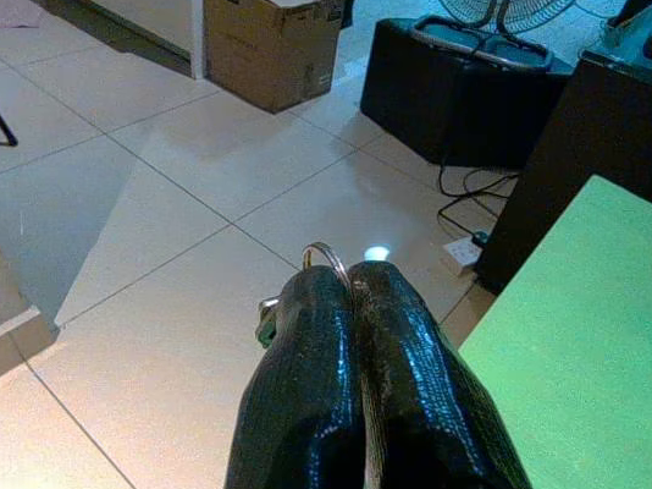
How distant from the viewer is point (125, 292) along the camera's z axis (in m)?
0.988

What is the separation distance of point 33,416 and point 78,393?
7.5 cm

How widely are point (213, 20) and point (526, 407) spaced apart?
59.19 inches

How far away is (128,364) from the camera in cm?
88.1

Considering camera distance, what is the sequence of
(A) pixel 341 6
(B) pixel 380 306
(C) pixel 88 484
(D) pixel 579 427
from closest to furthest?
(B) pixel 380 306
(D) pixel 579 427
(C) pixel 88 484
(A) pixel 341 6

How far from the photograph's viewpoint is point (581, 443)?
0.917 feet

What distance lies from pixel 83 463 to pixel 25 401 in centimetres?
15.9

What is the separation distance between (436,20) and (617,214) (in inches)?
44.53

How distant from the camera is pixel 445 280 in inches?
44.11

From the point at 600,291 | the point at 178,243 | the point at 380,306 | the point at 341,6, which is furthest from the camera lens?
the point at 341,6

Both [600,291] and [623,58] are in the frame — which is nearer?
[600,291]

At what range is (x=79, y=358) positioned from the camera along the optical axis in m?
0.878

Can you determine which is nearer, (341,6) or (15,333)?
(15,333)

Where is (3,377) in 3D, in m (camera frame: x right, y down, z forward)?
(-0.564, 0.231, 0.838)

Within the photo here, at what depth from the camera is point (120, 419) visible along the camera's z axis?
813 millimetres

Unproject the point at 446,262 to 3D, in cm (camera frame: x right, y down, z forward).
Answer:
(27.7, 4.3, 115.9)

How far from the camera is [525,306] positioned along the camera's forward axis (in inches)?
13.75

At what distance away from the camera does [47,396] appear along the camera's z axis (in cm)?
82.4

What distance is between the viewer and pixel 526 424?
0.926 feet

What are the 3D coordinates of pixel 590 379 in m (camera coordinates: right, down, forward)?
(0.165, 0.085, 0.312)

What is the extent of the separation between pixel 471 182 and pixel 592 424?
3.844ft

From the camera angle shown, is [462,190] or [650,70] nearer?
[650,70]

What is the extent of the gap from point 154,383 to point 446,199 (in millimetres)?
859
